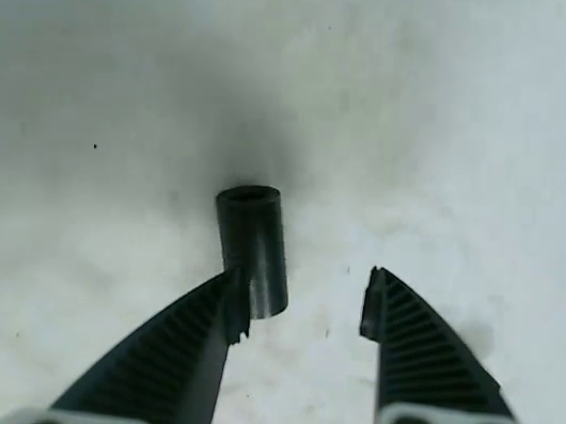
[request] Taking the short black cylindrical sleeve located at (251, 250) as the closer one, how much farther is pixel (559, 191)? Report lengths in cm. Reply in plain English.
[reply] Roughly 4.0 cm farther from the camera.
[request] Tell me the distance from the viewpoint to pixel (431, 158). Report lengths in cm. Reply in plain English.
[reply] Estimated at 15.0 cm.
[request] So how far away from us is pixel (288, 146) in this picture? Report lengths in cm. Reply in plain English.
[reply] 13.7 cm from the camera.
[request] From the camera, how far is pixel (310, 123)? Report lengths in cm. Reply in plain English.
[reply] It's 13.7 cm away.
